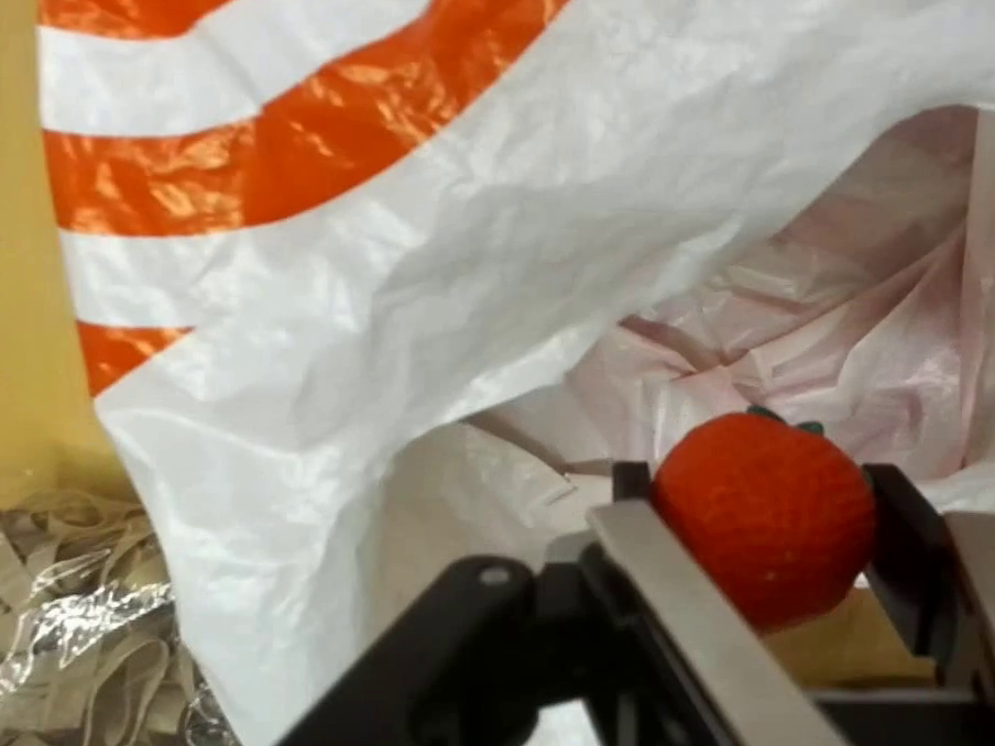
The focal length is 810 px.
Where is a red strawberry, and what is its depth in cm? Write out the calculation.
Pixel: (767, 528)
Endpoints: (702, 423), (845, 595)
Apparent span = √((845 − 702)² + (595 − 423)²) = 224 px
Physical span ≈ 4.0 cm
Depth = focal length × physical span ÷ apparent span = 810 × 4.0 ÷ 224 = 14.5 cm
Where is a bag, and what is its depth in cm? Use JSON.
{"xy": [850, 362], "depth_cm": 26.5}
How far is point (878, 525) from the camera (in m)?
0.16
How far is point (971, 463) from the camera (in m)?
0.26
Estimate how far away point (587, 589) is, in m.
0.12
